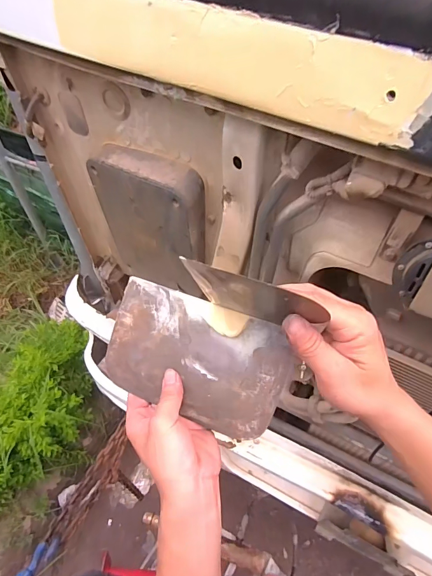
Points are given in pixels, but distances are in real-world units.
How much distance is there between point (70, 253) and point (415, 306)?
2410 millimetres

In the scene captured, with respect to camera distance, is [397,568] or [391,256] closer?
[391,256]

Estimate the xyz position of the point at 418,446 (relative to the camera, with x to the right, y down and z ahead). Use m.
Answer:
(0.171, 0.136, 0.304)

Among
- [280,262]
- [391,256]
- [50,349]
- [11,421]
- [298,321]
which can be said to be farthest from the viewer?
[50,349]

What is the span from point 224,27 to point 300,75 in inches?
3.67

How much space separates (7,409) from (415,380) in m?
1.766

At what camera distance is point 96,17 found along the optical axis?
507mm

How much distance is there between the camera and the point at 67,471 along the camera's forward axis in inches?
74.26

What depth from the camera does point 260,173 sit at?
1.922 feet

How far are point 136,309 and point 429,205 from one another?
1.292ft

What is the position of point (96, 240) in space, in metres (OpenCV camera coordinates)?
(-0.334, -0.118, 1.069)

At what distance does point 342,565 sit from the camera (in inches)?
66.68

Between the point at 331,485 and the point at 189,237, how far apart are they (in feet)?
2.845

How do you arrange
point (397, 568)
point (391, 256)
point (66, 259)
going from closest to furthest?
point (391, 256), point (397, 568), point (66, 259)

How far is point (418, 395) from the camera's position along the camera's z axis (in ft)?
2.308

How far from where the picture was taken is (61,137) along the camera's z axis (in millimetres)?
850

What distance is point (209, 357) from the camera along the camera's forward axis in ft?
1.194

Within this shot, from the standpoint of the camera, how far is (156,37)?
48.4 centimetres

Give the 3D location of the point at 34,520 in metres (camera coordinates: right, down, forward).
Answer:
(-0.953, 1.217, 1.719)

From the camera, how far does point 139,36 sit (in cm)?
49.4

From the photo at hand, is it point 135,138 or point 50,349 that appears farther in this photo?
point 50,349

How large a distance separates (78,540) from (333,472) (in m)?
1.462

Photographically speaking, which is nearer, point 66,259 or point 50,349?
point 50,349
